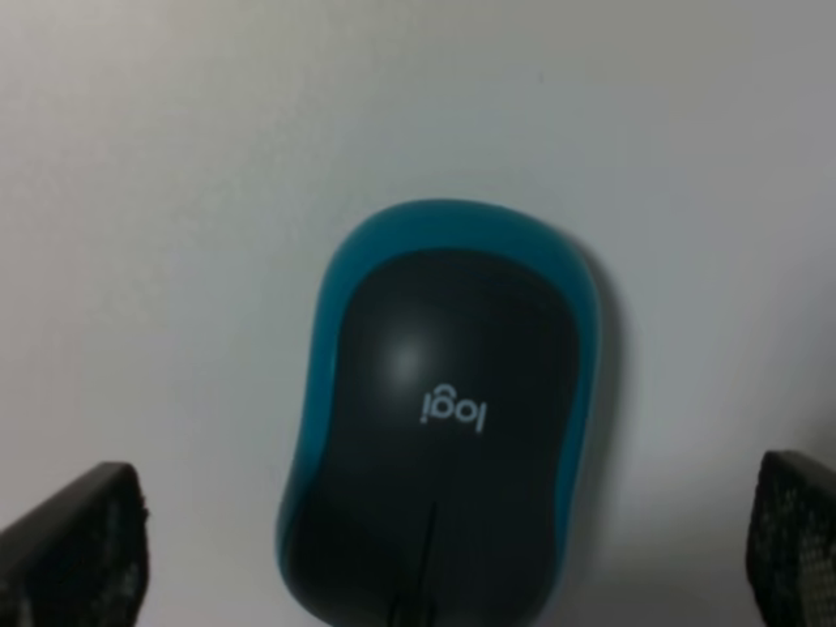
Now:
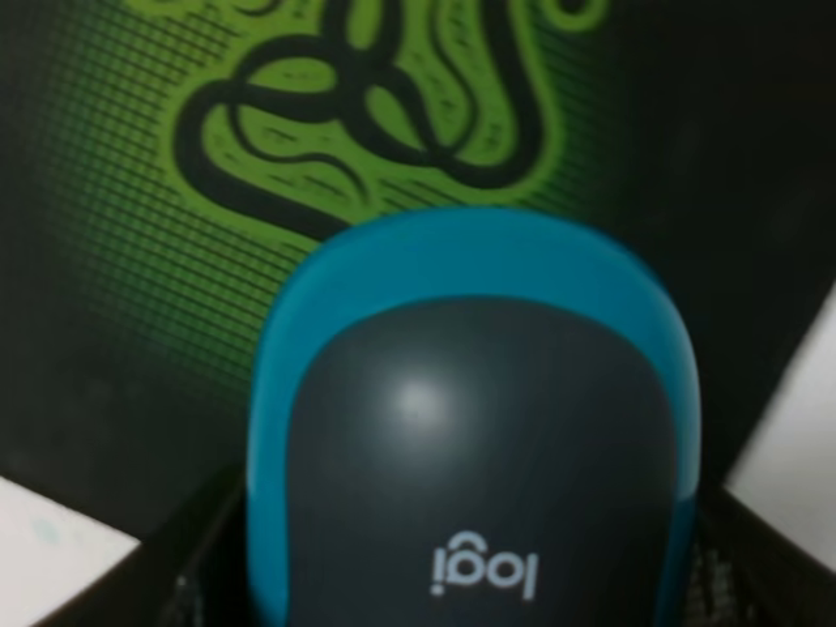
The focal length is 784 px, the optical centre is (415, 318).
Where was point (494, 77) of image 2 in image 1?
out of view
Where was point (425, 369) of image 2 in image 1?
moved
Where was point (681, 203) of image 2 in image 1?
out of view
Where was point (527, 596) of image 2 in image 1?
moved
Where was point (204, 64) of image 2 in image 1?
out of view
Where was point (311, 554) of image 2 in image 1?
moved
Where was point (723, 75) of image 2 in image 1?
out of view
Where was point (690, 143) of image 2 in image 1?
out of view
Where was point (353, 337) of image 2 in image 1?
moved
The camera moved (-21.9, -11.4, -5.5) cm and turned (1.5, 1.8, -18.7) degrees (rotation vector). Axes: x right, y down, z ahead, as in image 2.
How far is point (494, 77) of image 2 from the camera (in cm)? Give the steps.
In image 1: out of view, so can't triangulate
Estimated depth ≈ 19.8 cm
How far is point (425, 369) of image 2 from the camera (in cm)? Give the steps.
In image 1: it moved, so can't triangulate
Estimated depth ≈ 8.6 cm
